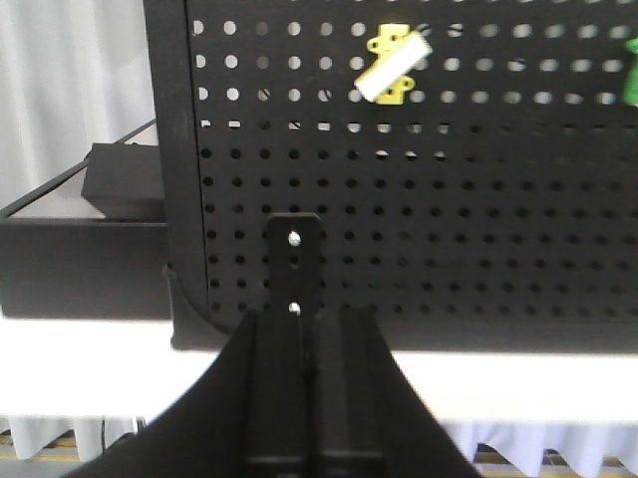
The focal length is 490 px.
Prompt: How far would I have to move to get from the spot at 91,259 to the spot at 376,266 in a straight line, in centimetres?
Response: Estimated: 19 cm.

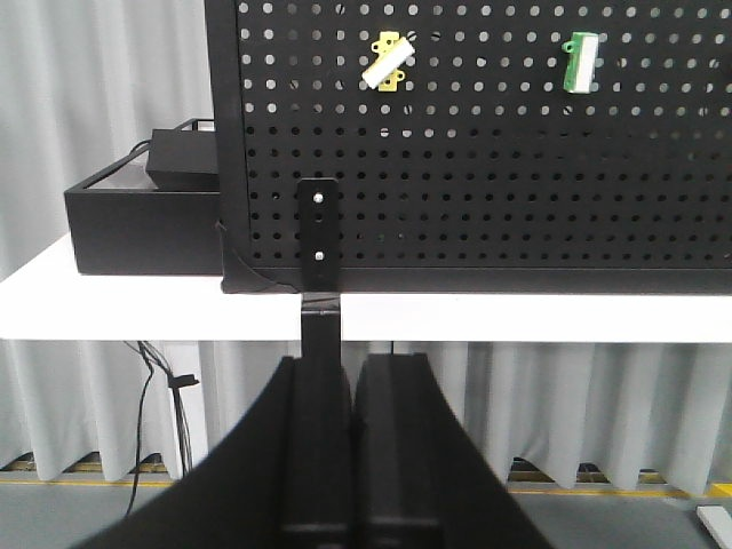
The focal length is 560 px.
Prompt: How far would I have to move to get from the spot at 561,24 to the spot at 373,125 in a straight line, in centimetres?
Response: Estimated: 14 cm.

